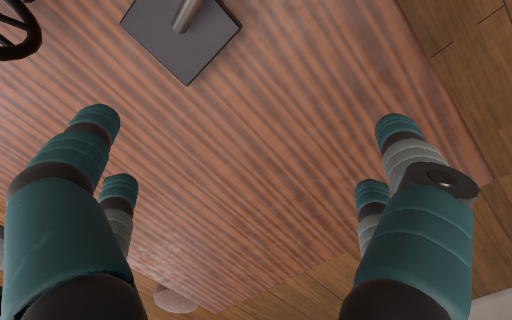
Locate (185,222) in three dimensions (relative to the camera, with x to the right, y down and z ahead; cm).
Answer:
(-27.8, 24.7, 101.6)

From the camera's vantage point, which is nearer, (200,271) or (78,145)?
(78,145)

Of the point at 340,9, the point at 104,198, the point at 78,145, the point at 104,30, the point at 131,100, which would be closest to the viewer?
the point at 78,145

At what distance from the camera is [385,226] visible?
60 millimetres

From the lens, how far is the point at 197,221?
101.0cm

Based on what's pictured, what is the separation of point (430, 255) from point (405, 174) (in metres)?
0.031

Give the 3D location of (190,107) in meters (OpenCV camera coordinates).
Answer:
(-0.191, -0.153, 0.752)

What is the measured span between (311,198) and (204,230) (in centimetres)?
44.6

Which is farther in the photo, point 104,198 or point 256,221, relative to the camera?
point 256,221

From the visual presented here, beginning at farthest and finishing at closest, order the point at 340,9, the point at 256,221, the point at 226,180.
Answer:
the point at 256,221, the point at 226,180, the point at 340,9

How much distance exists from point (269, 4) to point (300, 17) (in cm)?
7.9

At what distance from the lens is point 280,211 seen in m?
0.964

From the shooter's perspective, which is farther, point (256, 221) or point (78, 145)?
point (256, 221)

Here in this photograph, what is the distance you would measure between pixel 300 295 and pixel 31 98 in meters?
2.738

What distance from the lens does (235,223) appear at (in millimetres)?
1008

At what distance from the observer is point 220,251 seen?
43.51 inches

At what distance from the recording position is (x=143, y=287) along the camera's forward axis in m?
2.715

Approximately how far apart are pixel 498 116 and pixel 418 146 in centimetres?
204.1

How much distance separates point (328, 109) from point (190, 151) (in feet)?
1.466

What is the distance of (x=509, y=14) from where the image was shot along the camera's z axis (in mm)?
1264

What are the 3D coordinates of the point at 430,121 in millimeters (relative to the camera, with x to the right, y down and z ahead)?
(506, -112, 747)

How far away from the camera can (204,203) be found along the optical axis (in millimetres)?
957

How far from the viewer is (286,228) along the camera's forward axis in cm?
101.2
